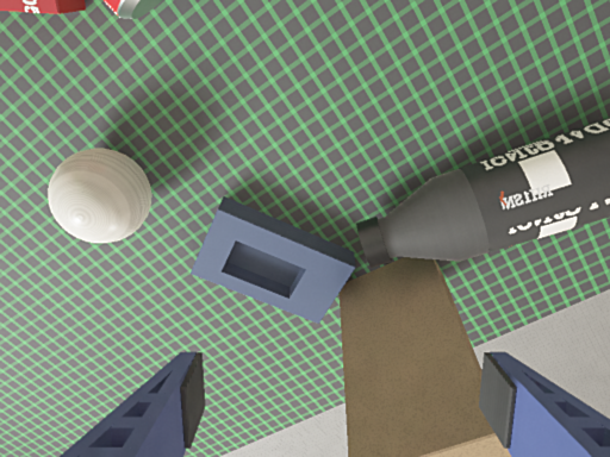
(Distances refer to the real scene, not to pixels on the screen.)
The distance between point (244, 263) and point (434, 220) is 13.7 cm.
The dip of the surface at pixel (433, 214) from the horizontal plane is 47°.
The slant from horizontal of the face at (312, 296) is 0°.
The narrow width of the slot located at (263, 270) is 2.8 cm.
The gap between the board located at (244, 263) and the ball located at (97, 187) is 3.8 cm.
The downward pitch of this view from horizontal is 61°.
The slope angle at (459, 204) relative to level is 44°.
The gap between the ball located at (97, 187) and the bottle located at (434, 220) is 12.7 cm.
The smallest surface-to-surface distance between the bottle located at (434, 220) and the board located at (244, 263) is 1.3 cm.
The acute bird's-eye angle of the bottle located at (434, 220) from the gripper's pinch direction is 22°.
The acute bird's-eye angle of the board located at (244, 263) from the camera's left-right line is 25°.
